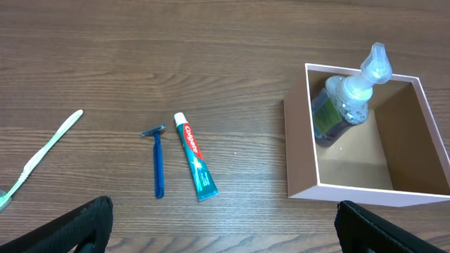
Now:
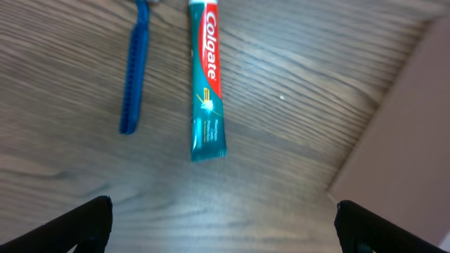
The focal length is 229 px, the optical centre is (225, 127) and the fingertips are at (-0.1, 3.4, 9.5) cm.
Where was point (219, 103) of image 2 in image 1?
[204, 163]
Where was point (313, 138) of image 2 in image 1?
[262, 168]
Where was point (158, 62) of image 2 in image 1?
[168, 157]
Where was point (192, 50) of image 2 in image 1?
[183, 144]
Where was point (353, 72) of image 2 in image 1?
[263, 130]
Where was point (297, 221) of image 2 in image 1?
[283, 224]
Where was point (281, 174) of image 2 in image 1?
[256, 195]
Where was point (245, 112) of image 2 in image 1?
[219, 166]
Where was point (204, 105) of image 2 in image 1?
[196, 165]
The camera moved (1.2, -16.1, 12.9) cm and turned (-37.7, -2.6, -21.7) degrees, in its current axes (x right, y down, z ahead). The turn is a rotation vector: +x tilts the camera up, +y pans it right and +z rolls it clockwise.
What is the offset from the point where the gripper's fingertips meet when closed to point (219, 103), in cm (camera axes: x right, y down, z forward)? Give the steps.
Match in image 1: (204, 163)
Lens distortion: small
Corrected for the turn = (204, 163) rotated by (37.7, 2.6, 21.7) degrees = (231, -5)
Disparity in y = -5 - 103 = -108 px
Pixels from centre = -5 - 127 = -132 px
Depth = (focal length × move down - pixels from centre × move ahead) / disparity = (229 × (-16.1) - (-132) × 12.9) / (-108) = (-3686.9 - (-1702.8)) / (-108) = -1984.1 / (-108) = 18.4 cm
Right of the camera = (x - centre x) × depth / focal length = (219 - 225) × 18.4 / 229 = -0.5 cm
Down from the camera = (y - centre y) × depth / focal length = (103 - 127) × 18.4 / 229 = -1.9 cm
Offset = (right, down, depth) - fingertips = (-0.5, -1.9, 18.4) - (-0.1, 3.4, 9.5) = (-0.4, -5.3, 8.9) cm
Between the fingers? no
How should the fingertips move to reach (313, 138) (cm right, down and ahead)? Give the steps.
Match in image 1: (262, 168)
Lens distortion: small
Corrected for the turn = (262, 168) rotated by (37.7, 2.6, 21.7) degrees = (288, 27)
Disparity in y = 27 - 138 = -111 px
Pixels from centre = 27 - 127 = -100 px
Depth = (focal length × move down - pixels from centre × move ahead) / disparity = (229 × (-16.1) - (-100) × 12.9) / (-111) = (-3686.9 - (-1290)) / (-111) = -2396.9 / (-111) = 21.6 cm
Right of the camera = (x - centre x) × depth / focal length = (313 - 225) × 21.6 / 229 = 8.3 cm
Down from the camera = (y - centre y) × depth / focal length = (138 - 127) × 21.6 / 229 = 1.0 cm
Offset = (right, down, depth) - fingertips = (8.3, 1.0, 21.6) - (-0.1, 3.4, 9.5) = (8.4, -2.4, 12.1) cm
Between the fingers? no
